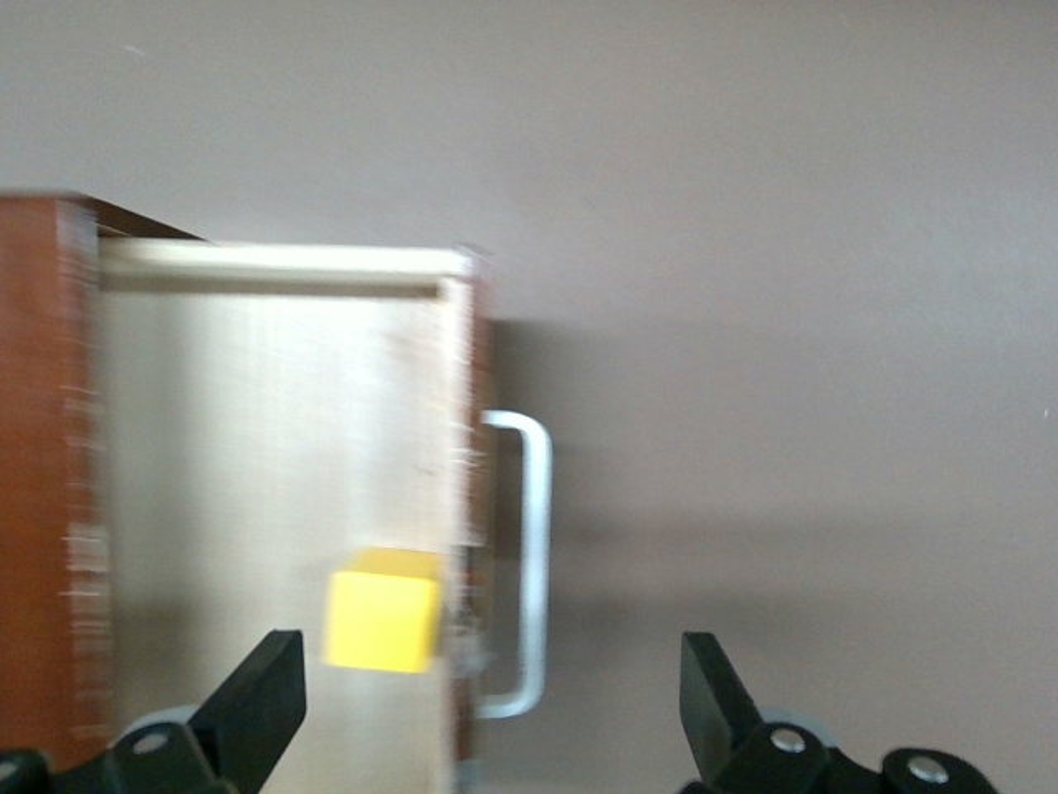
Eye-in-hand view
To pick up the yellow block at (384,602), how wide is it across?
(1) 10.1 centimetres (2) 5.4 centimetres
2
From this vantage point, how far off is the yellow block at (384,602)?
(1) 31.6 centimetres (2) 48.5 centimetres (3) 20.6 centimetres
1
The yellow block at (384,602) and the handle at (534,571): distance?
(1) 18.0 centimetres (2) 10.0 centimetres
1
